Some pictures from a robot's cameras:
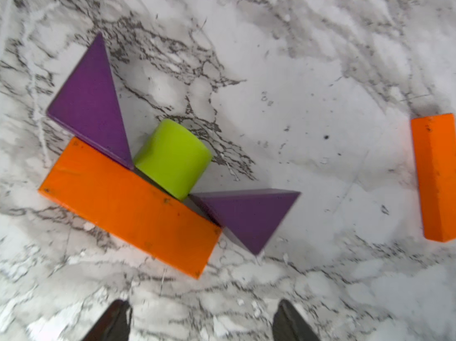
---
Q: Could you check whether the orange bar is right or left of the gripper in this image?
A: Left
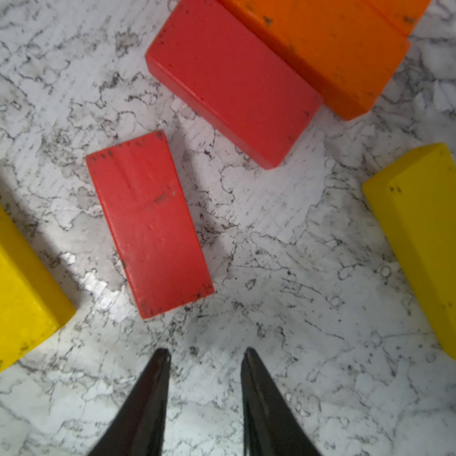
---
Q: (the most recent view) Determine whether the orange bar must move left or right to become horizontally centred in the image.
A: Left
